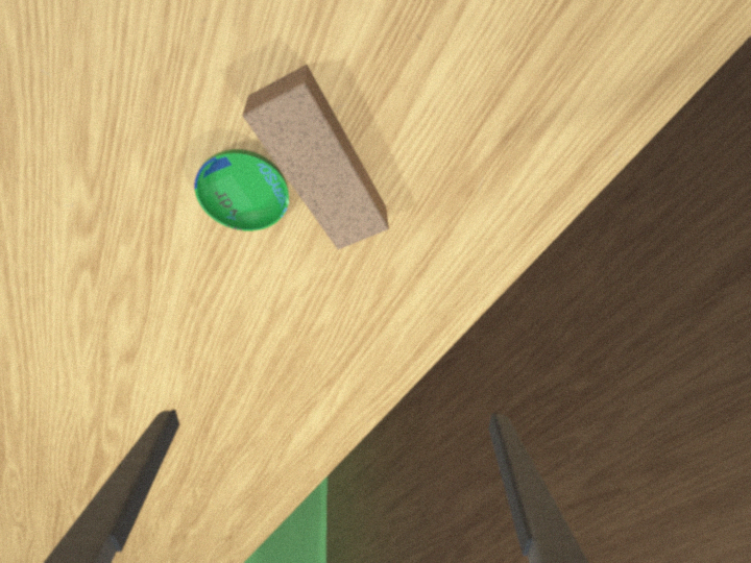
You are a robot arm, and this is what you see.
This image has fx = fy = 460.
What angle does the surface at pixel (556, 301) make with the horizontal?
90°
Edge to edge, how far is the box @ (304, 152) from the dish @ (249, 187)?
6 mm
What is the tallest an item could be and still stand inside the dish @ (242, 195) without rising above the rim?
11 mm
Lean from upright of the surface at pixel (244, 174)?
90°
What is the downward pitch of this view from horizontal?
45°
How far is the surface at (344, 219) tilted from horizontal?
0°
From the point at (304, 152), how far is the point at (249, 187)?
52 mm
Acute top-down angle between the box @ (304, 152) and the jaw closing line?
64°
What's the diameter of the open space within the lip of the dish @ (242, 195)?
47 mm
